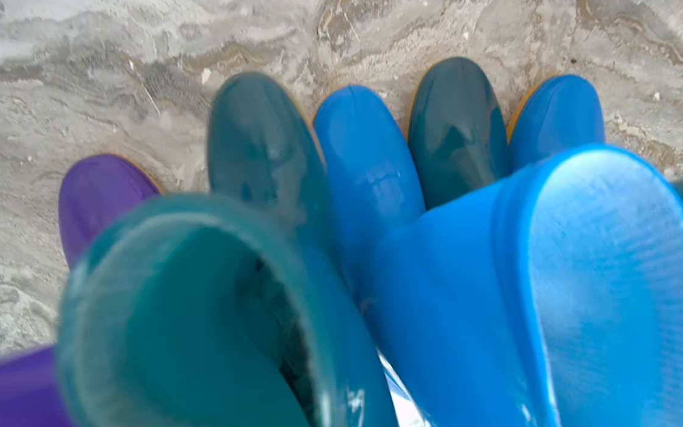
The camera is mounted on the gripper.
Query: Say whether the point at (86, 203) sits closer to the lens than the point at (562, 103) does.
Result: yep
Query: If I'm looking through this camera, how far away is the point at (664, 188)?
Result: Roughly 10.2 cm.
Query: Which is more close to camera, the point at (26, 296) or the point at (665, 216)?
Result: The point at (665, 216) is in front.
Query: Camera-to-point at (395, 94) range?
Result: About 37.3 cm.
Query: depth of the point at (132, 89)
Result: I'd say 34.1 cm.
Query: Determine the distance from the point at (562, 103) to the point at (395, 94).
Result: About 14.1 cm apart.
